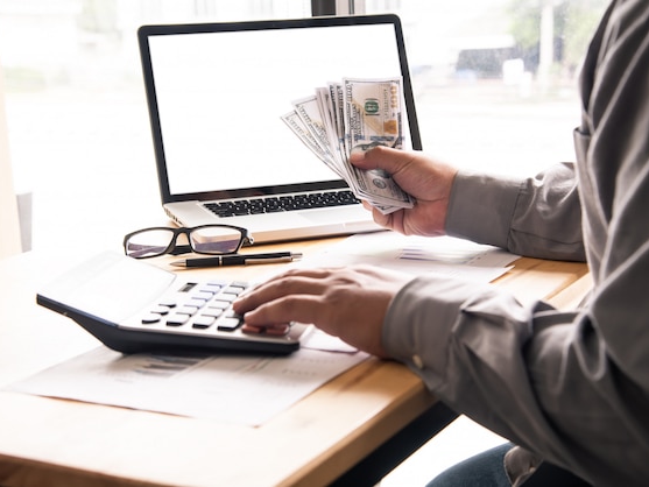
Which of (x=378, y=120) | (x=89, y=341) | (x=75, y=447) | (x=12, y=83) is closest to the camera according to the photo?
(x=75, y=447)

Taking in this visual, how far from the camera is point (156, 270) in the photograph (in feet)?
3.34

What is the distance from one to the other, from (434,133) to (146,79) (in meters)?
1.19

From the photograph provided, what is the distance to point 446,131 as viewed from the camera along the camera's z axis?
7.99 feet

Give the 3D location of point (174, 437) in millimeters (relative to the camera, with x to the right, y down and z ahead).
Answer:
(-116, 149, 653)

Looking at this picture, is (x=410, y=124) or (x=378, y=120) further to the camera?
(x=410, y=124)

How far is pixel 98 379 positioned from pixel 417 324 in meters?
0.30

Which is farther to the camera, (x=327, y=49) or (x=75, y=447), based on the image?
(x=327, y=49)

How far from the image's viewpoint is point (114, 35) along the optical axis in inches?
117

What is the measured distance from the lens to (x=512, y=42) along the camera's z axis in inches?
87.5

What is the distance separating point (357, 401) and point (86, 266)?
384 millimetres

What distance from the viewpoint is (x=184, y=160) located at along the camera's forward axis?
1461 mm

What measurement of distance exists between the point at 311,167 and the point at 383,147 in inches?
11.5

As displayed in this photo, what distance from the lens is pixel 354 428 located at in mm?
666

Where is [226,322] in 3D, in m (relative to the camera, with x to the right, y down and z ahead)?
(-0.10, 0.08, 0.84)

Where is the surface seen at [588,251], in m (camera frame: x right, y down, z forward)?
(0.25, 0.01, 0.80)

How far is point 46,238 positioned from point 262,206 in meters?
1.94

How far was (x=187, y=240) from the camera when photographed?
4.21ft

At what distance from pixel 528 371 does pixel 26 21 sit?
2796 mm

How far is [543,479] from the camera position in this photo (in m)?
0.87

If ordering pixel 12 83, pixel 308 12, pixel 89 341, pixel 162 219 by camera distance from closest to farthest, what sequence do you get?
pixel 89 341
pixel 162 219
pixel 308 12
pixel 12 83

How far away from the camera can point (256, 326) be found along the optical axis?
2.72 ft

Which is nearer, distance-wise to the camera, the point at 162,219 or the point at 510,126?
the point at 162,219
